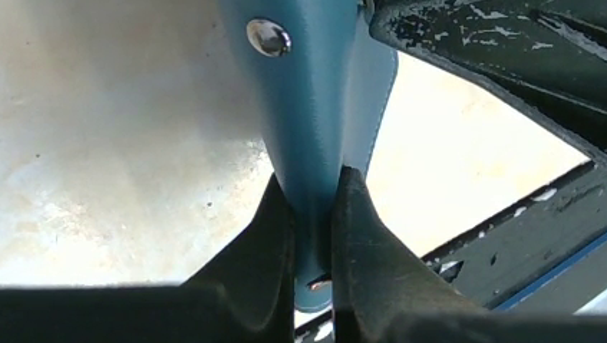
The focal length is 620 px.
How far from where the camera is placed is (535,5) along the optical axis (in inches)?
4.64

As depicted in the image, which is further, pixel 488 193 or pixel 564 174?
pixel 564 174

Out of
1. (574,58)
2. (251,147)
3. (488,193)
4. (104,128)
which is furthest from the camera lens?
(488,193)

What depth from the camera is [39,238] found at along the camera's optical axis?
16.1 cm

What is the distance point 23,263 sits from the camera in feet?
0.534

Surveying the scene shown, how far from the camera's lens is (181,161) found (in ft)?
0.561

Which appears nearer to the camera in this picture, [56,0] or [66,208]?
[56,0]

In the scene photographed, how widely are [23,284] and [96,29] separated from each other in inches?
2.84

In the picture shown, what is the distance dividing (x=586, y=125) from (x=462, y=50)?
1.27 inches

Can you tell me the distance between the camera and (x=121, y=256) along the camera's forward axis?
0.178 m

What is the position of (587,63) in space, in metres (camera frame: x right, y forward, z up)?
(0.060, 0.127, 0.023)

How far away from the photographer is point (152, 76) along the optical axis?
0.152 meters

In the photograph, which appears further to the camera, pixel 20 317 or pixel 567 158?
pixel 567 158

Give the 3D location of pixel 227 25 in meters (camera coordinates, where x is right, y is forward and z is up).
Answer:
(-0.011, 0.089, 0.021)

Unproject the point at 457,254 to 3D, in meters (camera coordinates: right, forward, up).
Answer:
(0.068, 0.280, -0.036)

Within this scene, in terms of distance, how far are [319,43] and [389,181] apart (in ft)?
0.471

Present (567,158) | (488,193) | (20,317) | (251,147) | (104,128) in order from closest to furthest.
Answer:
(20,317) < (104,128) < (251,147) < (488,193) < (567,158)

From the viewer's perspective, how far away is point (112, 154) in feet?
0.519

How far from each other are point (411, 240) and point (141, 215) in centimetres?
12.3

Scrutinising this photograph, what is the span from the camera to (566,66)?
129 mm

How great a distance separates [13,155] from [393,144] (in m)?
0.122

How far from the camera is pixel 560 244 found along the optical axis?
12.98 inches

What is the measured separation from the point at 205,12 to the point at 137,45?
19mm
